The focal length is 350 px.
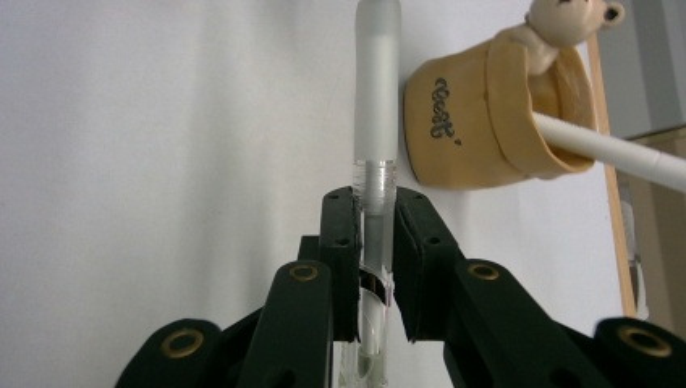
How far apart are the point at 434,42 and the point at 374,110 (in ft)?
0.609

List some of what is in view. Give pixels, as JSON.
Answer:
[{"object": "clear pen", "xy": [376, 104]}]

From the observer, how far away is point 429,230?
80 mm

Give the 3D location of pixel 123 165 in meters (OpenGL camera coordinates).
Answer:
(-0.081, 0.010, -0.129)

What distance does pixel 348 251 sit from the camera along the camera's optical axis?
0.242 ft

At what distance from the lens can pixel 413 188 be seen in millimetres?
210

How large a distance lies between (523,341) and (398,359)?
0.487 ft

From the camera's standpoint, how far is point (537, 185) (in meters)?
0.291

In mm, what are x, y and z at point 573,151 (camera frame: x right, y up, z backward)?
(114, 21, -172)

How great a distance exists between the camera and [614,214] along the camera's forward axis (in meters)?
0.421

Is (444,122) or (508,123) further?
(444,122)

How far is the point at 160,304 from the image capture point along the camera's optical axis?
0.128 metres

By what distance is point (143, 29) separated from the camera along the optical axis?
140mm

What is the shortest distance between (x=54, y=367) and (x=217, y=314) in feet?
0.166

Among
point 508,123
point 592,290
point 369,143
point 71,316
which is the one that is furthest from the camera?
point 592,290

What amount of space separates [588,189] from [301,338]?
38.0 cm

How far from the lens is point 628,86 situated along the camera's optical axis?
3.973 feet

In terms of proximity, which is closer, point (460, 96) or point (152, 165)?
point (152, 165)
